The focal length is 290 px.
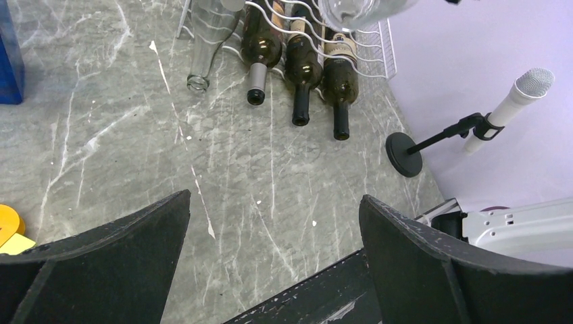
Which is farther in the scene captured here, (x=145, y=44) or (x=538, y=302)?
(x=145, y=44)

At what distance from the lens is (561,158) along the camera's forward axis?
57.9cm

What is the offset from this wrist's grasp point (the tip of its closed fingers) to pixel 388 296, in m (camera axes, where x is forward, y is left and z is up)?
(-0.042, -0.044, -0.032)

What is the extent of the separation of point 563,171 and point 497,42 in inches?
11.82

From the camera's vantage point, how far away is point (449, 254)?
0.075 m

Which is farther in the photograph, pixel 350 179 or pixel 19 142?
pixel 350 179

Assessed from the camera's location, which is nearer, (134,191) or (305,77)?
(134,191)

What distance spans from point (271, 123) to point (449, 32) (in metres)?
0.516

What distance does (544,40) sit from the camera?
0.569 meters

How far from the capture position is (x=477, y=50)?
65.8cm

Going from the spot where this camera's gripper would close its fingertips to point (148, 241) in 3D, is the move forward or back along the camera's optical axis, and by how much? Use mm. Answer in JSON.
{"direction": "back", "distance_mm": 44}

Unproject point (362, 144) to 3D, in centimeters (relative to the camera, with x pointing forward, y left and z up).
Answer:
(64.5, -17.0, 4.2)

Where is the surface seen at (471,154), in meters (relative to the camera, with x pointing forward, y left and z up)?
(0.708, -0.454, 0.022)

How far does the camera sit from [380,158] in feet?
2.167

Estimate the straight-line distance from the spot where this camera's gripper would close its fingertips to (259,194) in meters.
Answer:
0.313

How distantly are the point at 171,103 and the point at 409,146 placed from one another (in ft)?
1.819

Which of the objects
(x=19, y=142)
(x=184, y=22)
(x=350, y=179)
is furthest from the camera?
(x=350, y=179)

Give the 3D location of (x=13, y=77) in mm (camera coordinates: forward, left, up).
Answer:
(300, 282, 90)

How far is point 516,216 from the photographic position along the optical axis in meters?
0.405

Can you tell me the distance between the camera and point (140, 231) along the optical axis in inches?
3.90

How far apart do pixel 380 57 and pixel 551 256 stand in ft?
2.052

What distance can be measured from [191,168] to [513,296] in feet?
1.329

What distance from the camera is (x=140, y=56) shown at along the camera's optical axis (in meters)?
0.439

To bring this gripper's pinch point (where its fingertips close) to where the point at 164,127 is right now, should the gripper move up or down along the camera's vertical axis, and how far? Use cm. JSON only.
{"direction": "up", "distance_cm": 6.9}

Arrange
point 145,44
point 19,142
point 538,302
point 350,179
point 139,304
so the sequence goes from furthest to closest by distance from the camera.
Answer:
point 350,179 → point 145,44 → point 19,142 → point 139,304 → point 538,302

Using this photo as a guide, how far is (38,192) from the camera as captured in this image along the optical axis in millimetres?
313
